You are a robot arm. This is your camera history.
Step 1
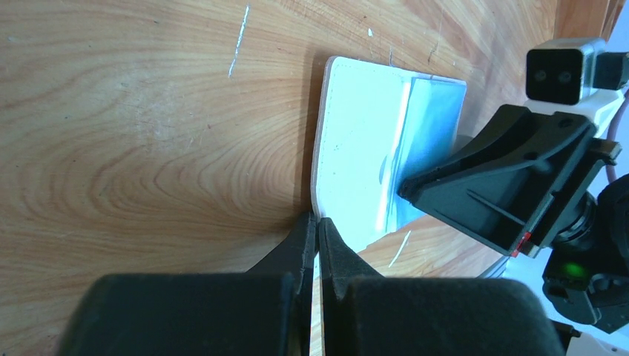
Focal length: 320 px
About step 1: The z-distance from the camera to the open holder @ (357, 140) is 15.4 centimetres.
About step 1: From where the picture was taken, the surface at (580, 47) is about 21.7 centimetres away.
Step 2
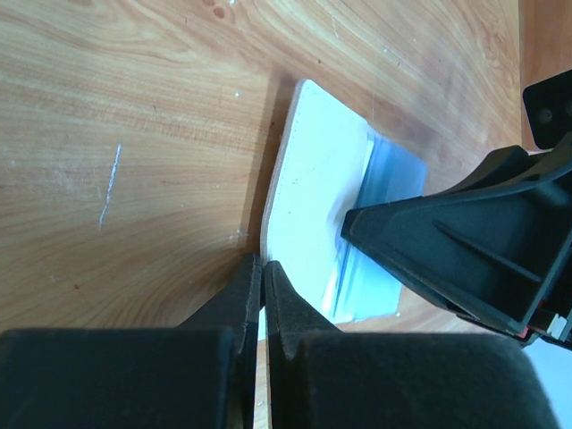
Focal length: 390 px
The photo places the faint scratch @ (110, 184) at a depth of 10.1 centimetres.
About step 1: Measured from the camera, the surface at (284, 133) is 12.7 centimetres away.
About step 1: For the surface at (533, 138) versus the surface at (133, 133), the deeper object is the surface at (533, 138).
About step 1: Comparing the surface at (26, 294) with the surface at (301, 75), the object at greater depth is the surface at (301, 75).
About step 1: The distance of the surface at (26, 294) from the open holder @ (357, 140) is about 12.7 centimetres.
